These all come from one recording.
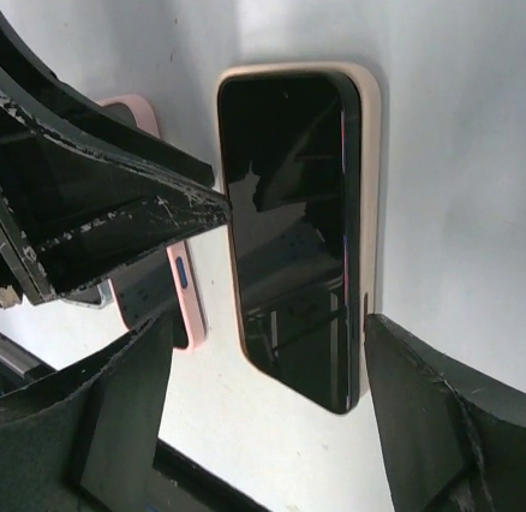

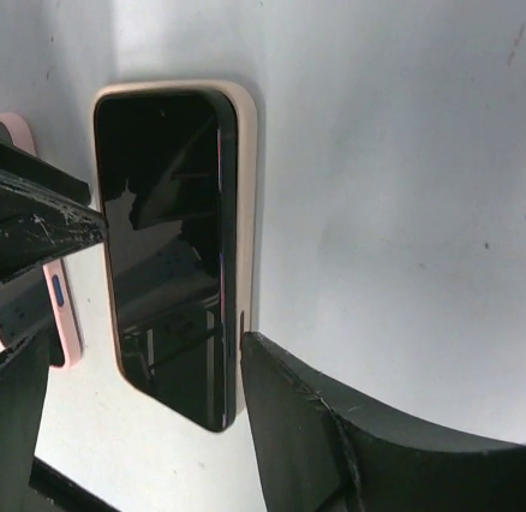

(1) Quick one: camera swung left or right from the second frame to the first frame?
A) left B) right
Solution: A
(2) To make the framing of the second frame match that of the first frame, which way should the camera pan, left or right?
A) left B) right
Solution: A
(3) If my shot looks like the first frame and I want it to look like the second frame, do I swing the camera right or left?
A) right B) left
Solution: A
